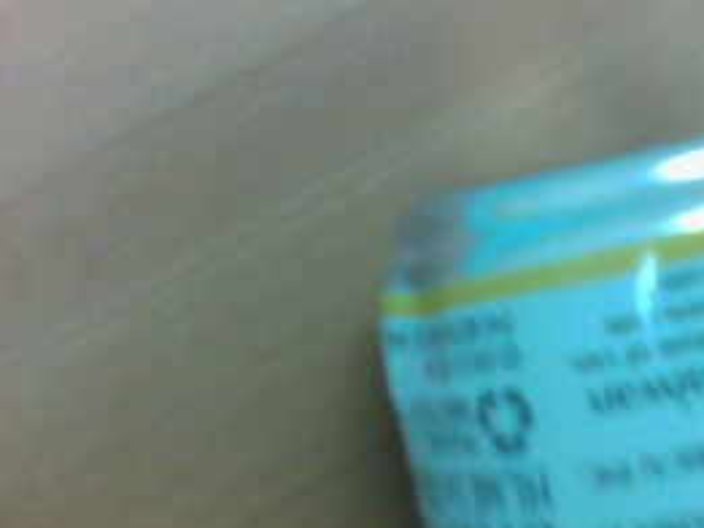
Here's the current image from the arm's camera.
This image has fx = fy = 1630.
Need depth of the spot at pixel (95, 251) from the camera.
a) 0.304 m
b) 0.081 m
c) 0.042 m
d) 0.157 m
d
What depth would a depth sensor at the camera report for the spot at pixel (654, 117)?
a) 0.164 m
b) 0.343 m
c) 0.717 m
a
The spot at pixel (616, 109) — depth?
a) 0.334 m
b) 1.394 m
c) 0.683 m
d) 0.164 m
d
Could you estimate how far the spot at pixel (300, 475) is from the camera?
a) 0.076 m
b) 0.158 m
b
How far away does the spot at pixel (141, 152) sit from the point where this was shot?
a) 0.158 m
b) 0.036 m
c) 0.076 m
a
The spot at pixel (109, 356) — depth?
a) 0.157 m
b) 0.281 m
a
